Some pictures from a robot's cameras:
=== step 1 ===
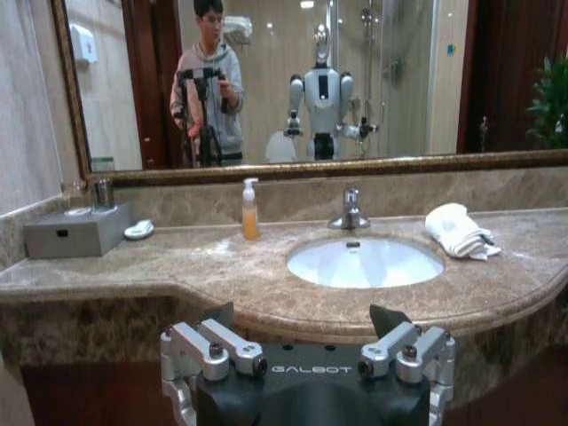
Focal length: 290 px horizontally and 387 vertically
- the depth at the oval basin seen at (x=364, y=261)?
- It's about 69 centimetres away.
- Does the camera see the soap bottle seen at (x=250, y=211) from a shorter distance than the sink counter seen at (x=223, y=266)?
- No.
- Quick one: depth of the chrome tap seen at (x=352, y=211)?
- About 84 centimetres.
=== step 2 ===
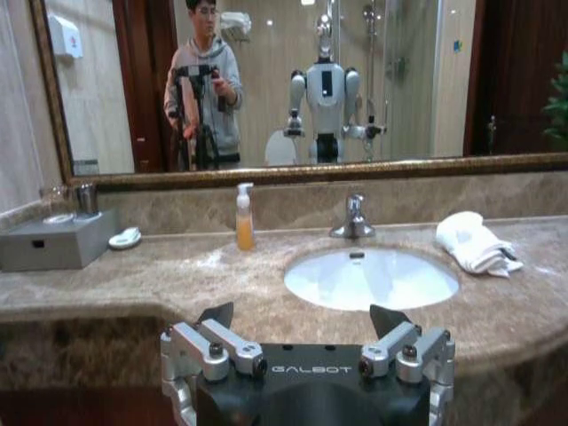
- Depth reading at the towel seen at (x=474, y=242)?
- Somewhere near 61 centimetres.
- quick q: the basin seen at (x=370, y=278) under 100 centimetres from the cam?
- Yes.
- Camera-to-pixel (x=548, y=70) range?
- The depth is 119 centimetres.
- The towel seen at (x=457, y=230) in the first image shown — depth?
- 68 centimetres, roughly.
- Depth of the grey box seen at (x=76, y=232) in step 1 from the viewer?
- 77 centimetres, roughly.
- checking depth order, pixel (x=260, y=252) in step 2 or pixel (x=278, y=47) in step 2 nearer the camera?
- Pixel (x=260, y=252) in step 2, it seems.
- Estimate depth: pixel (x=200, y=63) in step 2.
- Roughly 154 centimetres from the viewpoint.
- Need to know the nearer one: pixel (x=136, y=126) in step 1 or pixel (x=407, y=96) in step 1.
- Pixel (x=136, y=126) in step 1 is closer to the camera.
